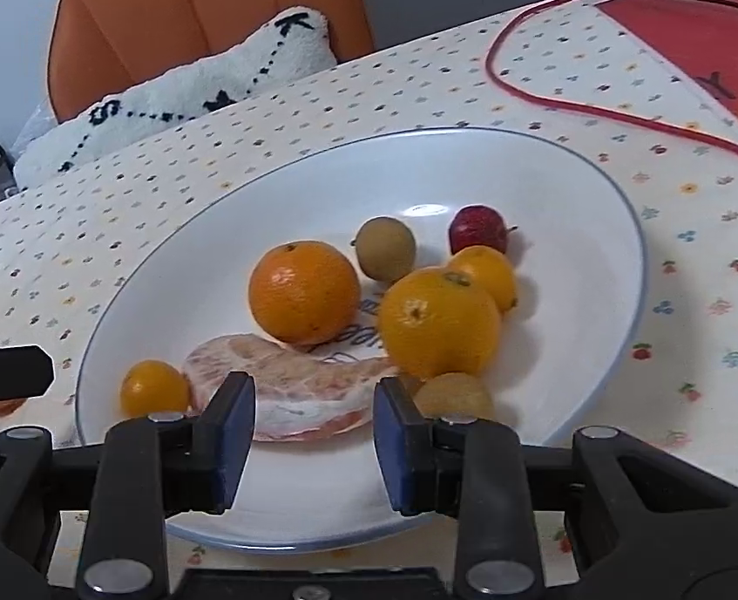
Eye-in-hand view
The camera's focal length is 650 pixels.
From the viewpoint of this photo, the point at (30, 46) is 1718 mm away.
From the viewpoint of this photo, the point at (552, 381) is 196 mm away.
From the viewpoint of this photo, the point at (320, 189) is 306 mm away.
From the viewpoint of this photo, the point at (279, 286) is 241 mm away.
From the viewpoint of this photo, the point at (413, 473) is 98 mm away.
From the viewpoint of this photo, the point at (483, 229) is 247 mm away.
